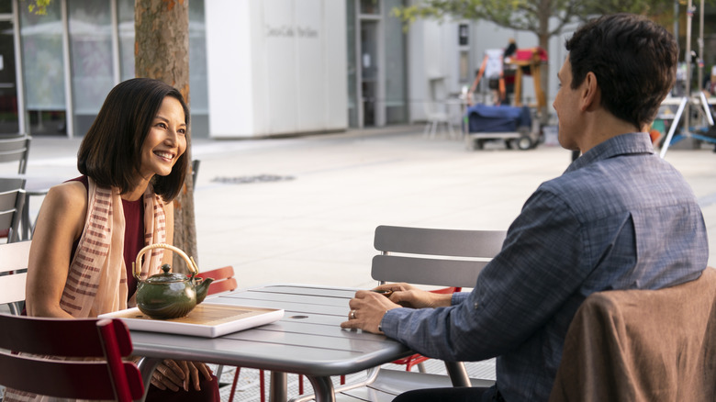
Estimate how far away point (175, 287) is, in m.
2.520
